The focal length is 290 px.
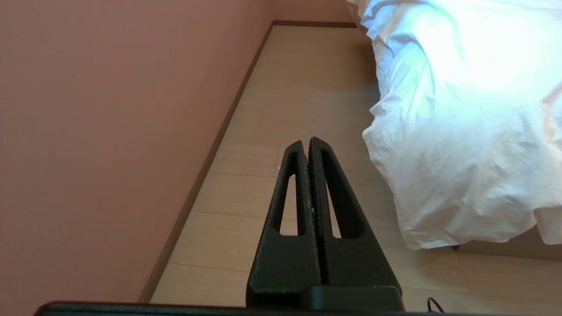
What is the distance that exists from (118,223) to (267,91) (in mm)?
1154

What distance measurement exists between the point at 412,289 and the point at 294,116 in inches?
35.83

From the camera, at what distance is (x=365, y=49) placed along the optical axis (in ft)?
6.828

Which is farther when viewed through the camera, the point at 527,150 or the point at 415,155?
the point at 415,155

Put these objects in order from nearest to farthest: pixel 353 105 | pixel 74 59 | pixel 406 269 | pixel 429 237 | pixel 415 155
pixel 74 59 < pixel 415 155 < pixel 429 237 < pixel 406 269 < pixel 353 105

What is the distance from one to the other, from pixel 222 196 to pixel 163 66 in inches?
18.54

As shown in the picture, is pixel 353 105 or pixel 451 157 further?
pixel 353 105

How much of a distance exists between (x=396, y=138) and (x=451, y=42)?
24.0cm

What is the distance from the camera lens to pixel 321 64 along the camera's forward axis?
6.213 ft

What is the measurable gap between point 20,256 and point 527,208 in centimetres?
77.8

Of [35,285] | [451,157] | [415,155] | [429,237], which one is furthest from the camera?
[429,237]

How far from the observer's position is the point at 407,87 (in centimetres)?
67.0

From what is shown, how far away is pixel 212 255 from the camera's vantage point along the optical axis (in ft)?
2.786

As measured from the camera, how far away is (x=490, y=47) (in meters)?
0.562

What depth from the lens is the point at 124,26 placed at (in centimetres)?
58.1

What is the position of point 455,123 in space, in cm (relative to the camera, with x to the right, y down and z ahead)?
(33.0, -7.6, 54.4)

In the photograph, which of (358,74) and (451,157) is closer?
(451,157)

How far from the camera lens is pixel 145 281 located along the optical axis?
73.5 centimetres

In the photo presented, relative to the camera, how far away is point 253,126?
1347 millimetres

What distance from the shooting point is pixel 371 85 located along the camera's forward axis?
5.485 ft

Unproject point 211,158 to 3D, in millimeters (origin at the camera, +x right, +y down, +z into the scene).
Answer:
(-282, -18, 1141)

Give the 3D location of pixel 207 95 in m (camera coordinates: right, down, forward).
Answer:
(-0.279, -0.254, 1.073)

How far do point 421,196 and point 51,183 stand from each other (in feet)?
2.261
